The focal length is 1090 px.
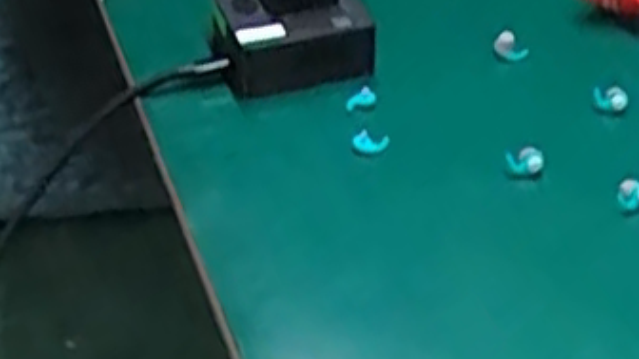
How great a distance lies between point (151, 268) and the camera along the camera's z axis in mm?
1616

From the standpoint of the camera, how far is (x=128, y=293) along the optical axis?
62.09 inches

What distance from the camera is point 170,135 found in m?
0.564

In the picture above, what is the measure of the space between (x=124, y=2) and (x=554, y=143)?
291 millimetres

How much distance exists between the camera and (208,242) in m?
0.500

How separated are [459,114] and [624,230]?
0.118m

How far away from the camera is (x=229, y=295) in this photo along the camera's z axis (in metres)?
0.474

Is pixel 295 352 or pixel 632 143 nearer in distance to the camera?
pixel 295 352

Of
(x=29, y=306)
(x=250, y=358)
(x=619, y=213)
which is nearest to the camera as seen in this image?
(x=250, y=358)

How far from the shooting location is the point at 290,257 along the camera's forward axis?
0.497 m

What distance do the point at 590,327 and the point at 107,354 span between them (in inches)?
44.43

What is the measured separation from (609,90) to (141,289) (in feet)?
3.598

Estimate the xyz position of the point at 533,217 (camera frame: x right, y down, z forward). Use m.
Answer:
(0.104, 0.018, 0.531)

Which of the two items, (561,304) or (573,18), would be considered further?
(573,18)

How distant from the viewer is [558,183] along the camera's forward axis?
1.790 feet

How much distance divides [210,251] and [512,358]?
142 millimetres

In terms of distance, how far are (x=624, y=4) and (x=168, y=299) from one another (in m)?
1.039

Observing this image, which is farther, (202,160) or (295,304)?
(202,160)

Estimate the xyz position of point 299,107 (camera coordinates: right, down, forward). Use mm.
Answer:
(-11, -39, 595)

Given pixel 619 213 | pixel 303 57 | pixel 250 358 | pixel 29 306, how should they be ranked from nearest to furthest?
pixel 250 358 < pixel 619 213 < pixel 303 57 < pixel 29 306

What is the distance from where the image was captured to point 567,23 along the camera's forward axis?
65.5 centimetres

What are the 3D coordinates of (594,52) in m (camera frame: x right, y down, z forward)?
(0.158, -0.073, 0.632)

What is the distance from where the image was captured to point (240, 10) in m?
0.603
